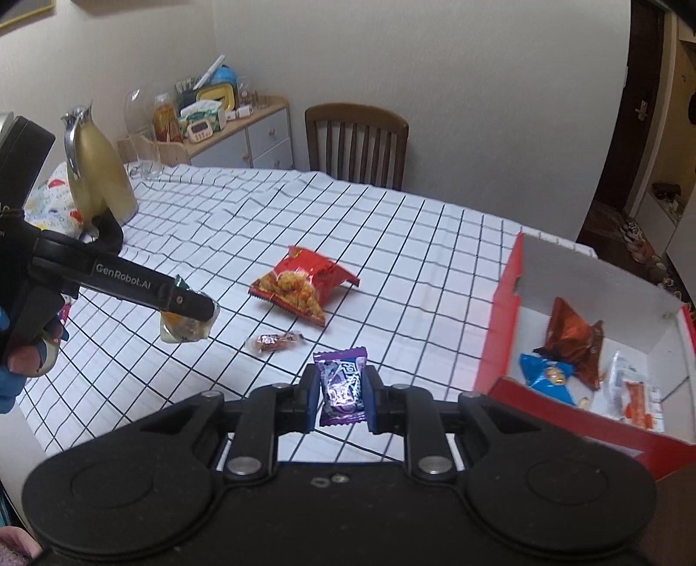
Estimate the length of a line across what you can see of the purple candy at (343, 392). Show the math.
Actual size ≈ 3.0 cm
Edge pixels: (339, 351), (346, 423)
Apparent size = sqrt((346 - 339)^2 + (423 - 351)^2) = 72 px
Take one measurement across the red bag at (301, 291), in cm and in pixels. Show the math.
Actual size ≈ 7.3 cm
Edge pixels: (292, 312), (318, 254)
Apparent size = sqrt((318 - 292)^2 + (312 - 254)^2) = 64 px
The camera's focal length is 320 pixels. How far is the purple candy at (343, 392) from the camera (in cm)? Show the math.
Distance = focal length * actual size / apparent size = 320 * 3.0 / 72 = 13.3 cm
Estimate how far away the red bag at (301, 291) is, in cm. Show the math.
Distance = focal length * actual size / apparent size = 320 * 7.3 / 64 = 36.5 cm
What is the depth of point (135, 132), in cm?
75.1
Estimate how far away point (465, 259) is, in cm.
46.3
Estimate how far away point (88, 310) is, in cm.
40.4
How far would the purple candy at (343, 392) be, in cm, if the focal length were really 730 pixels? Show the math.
Distance = focal length * actual size / apparent size = 730 * 3.0 / 72 = 30.4 cm
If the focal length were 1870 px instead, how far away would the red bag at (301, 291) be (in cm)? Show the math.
Distance = focal length * actual size / apparent size = 1870 * 7.3 / 64 = 213.3 cm
